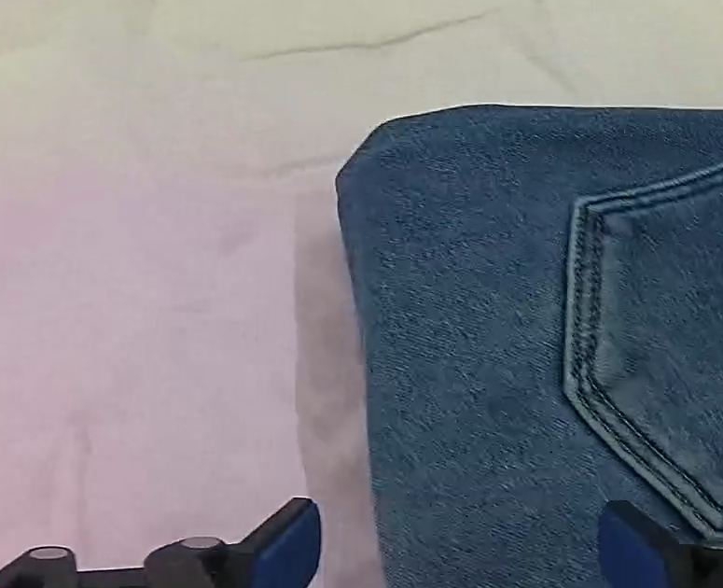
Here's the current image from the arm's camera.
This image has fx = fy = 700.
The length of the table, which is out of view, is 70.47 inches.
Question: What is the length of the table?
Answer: The table is 70.47 inches long.

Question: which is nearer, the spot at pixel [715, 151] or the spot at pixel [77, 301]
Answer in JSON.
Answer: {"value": "spot at pixel [715, 151]"}

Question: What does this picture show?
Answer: A folded piece of blue denim with a stitched pocket lies on a pale, lightly creased cloth, with the dark tips of a gripper at the bottom edge.

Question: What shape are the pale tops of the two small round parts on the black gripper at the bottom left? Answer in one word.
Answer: Oval

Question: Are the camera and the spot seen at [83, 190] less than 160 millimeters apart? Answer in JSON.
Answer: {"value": false}

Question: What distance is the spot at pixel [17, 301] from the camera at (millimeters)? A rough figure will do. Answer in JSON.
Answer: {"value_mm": 321}

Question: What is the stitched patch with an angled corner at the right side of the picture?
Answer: It is a pocket sewn onto the fabric.

